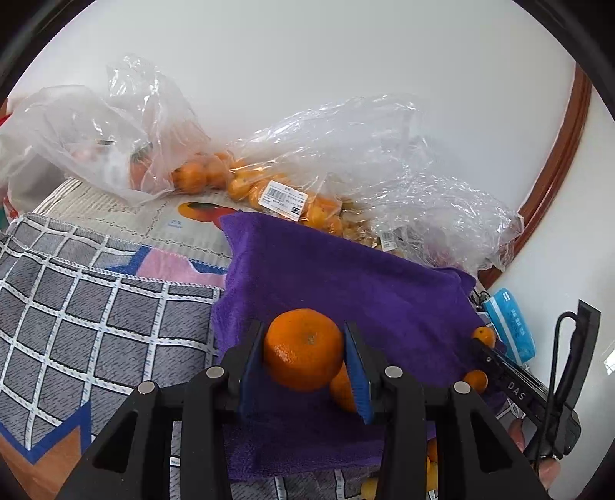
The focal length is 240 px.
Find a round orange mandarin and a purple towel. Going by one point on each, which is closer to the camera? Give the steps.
Round orange mandarin: at (303, 348), depth ≈ 9.8 cm
Purple towel: at (346, 284), depth ≈ 25.4 cm
Depths: 9.8 < 25.4
Closer to the camera: round orange mandarin
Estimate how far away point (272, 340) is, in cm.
10.1
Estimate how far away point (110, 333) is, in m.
0.117
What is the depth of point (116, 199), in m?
0.202
